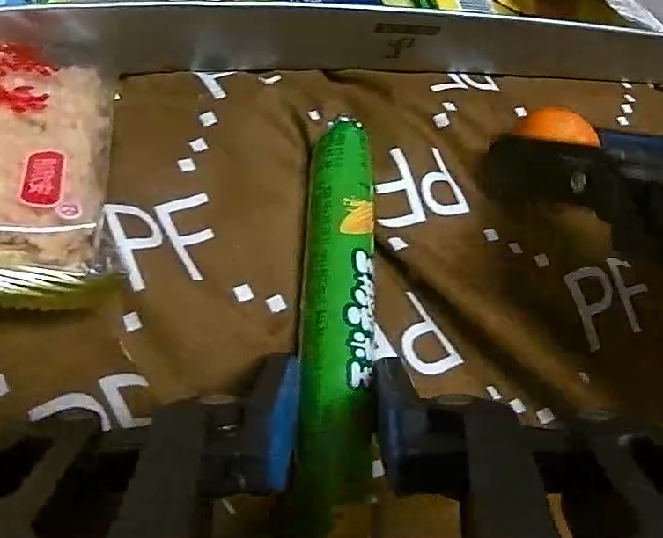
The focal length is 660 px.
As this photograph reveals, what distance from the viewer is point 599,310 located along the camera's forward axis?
0.190 m

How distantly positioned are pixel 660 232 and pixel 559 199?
0.043 meters

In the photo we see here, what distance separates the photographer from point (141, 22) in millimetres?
176

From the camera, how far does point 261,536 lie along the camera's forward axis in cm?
13.0

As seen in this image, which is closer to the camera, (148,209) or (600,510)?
(600,510)

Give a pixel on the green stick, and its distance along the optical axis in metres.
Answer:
(342, 273), 0.164 metres

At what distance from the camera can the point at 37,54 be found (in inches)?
6.58

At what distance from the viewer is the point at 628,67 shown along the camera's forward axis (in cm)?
25.0

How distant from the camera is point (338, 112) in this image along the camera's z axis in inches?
7.99

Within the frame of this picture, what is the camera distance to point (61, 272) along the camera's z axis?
0.116m

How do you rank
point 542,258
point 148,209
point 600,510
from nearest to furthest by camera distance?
point 600,510, point 148,209, point 542,258

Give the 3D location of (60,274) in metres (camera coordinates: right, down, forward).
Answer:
(-0.051, 0.002, 0.116)

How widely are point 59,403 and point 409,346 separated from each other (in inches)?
3.55

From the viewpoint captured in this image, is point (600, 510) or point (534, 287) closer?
point (600, 510)

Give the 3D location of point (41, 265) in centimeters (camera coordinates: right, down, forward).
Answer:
(-5.4, 0.0, 11.4)

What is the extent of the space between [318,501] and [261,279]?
61 millimetres

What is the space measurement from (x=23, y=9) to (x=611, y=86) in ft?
0.749

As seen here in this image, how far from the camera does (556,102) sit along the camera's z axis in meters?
0.239
